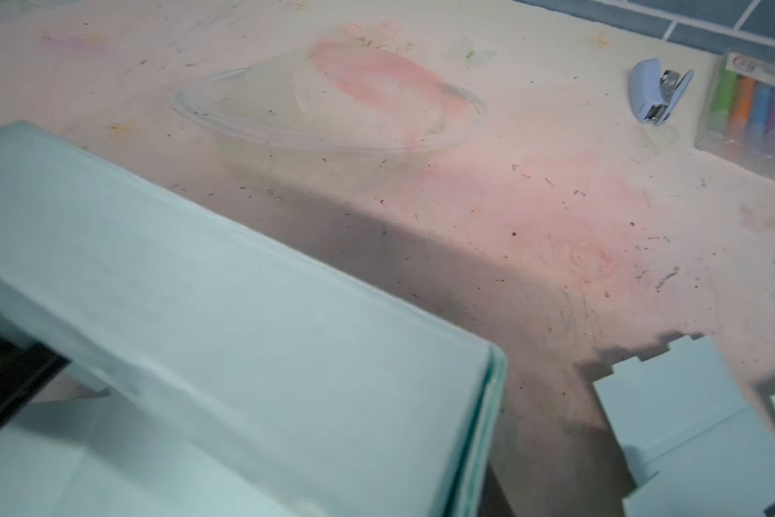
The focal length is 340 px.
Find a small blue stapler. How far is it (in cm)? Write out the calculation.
Pixel: (655, 88)
Endpoints: (628, 83), (678, 100)
Span in the image = √((678 - 628)² + (100 - 83)²) = 53 px
Actual span ≈ 4.7 cm
Depth = focal length × actual span / span in the image = 340 × 4.7 / 53 = 30.2 cm
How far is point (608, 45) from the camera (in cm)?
38.0
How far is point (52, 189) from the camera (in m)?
0.08
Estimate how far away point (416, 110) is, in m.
0.32
